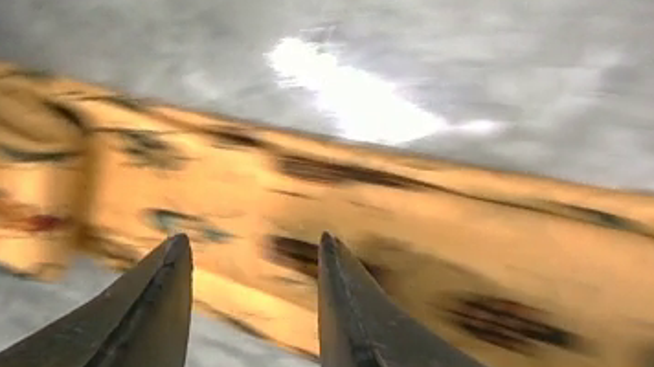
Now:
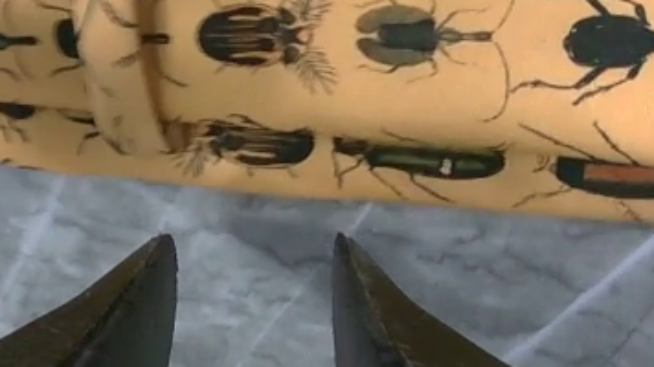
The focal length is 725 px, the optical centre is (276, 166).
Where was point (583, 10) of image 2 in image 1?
out of view
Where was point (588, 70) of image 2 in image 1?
out of view
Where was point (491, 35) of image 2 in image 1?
out of view
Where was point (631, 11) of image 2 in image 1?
out of view
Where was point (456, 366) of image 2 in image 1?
on the gripper
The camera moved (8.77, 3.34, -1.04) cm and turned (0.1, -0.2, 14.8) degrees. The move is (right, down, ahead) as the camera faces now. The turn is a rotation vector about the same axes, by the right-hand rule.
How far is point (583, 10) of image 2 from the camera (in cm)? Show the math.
In image 1: out of view, so can't triangulate
Depth by eye ≈ 10.3 cm
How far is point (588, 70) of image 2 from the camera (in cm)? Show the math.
In image 1: out of view, so can't triangulate
Depth by eye ≈ 10.5 cm
